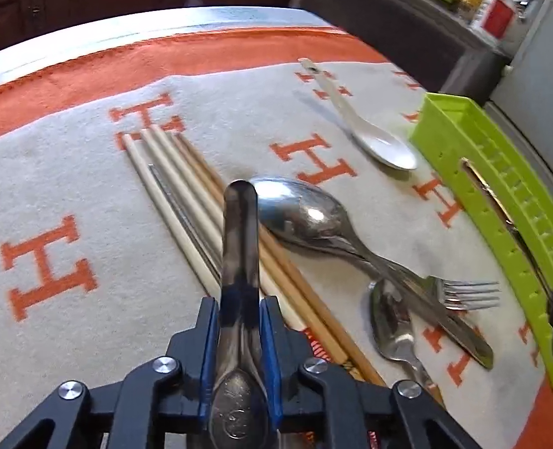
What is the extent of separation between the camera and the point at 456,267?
188 millimetres

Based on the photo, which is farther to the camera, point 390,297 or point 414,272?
point 414,272

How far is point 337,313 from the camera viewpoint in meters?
0.14

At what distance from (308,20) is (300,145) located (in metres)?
0.34

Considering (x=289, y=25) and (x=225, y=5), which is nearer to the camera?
(x=289, y=25)

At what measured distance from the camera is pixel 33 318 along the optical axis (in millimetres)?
100

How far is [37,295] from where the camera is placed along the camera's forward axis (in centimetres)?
10.5

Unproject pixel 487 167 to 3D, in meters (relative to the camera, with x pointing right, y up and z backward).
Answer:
(0.167, 0.044, -0.196)

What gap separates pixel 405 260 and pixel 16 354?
212 millimetres

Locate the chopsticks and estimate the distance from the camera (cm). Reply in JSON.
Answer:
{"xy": [180, 202], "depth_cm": 15.5}

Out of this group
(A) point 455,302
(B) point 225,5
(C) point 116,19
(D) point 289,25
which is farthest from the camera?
(B) point 225,5

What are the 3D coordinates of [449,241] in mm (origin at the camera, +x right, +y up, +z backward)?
(128, -12, -200)

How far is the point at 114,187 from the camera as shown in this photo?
149 millimetres

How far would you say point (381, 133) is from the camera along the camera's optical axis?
0.774 feet

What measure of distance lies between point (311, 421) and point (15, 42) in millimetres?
821

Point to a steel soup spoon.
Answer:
(241, 341)

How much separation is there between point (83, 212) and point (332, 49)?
1.127ft

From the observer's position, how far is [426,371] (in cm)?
13.4

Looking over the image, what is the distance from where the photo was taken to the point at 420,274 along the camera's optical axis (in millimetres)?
174
